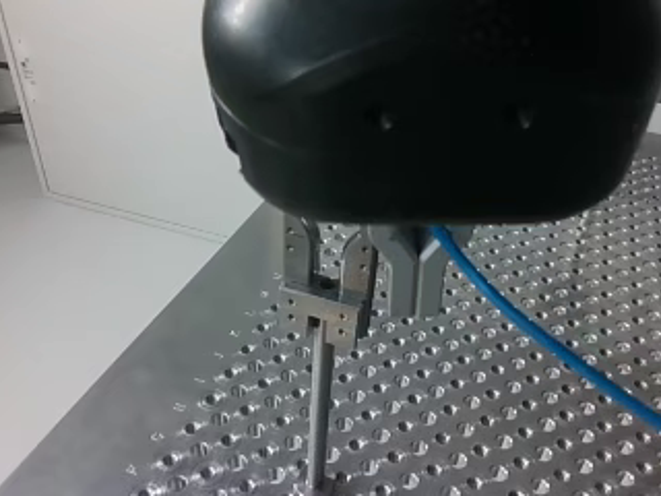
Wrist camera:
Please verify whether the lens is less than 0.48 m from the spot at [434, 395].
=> yes
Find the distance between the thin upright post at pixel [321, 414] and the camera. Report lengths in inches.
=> Somewhere near 10.2 in.
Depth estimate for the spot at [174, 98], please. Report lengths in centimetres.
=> 142.5 cm or so.
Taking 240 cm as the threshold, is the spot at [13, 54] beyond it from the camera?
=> no
